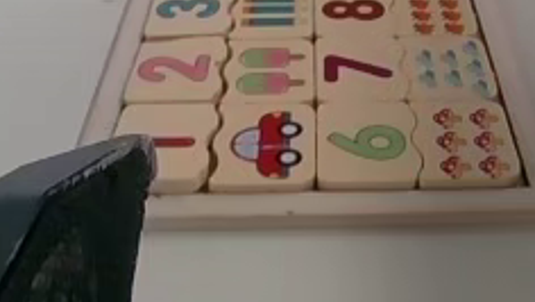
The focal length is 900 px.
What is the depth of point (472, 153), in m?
0.247
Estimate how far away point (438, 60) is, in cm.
28.6
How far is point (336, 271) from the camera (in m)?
0.215
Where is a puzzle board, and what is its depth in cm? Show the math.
Location: (313, 66)
Edges: (106, 69), (513, 60)
Size in the image = sqrt((513 - 106)**2 + (69 - 60)**2) = 407 px
Physical size ~ 13.0 cm
Depth = focal length * physical size / size in the image = 900 * 13.0 / 407 = 28.7 cm
